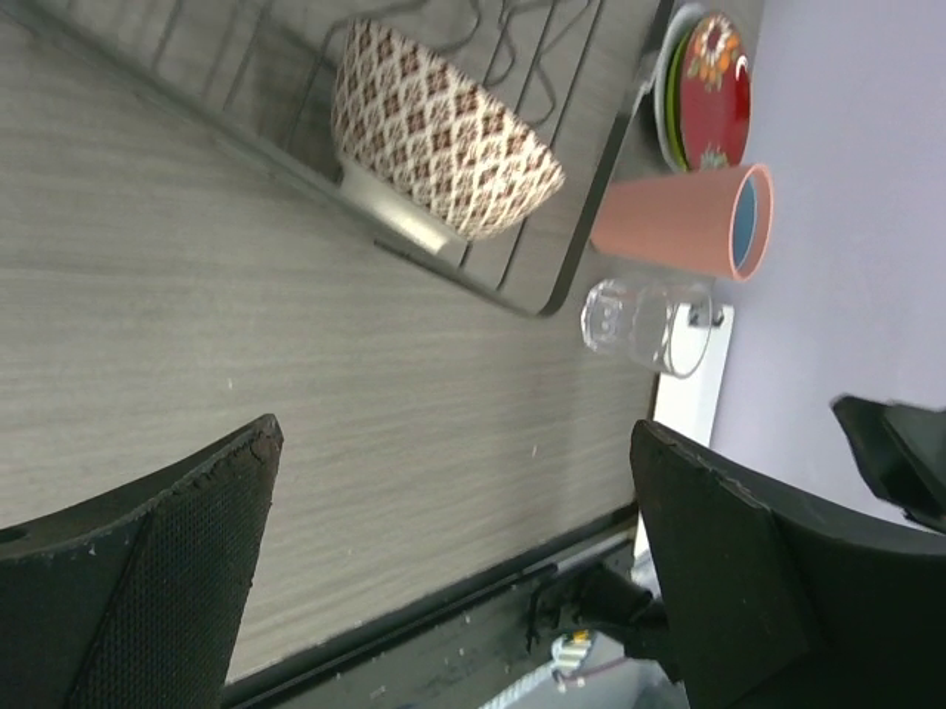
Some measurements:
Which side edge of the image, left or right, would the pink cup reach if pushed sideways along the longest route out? left
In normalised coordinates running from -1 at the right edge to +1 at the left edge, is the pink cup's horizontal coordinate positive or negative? negative
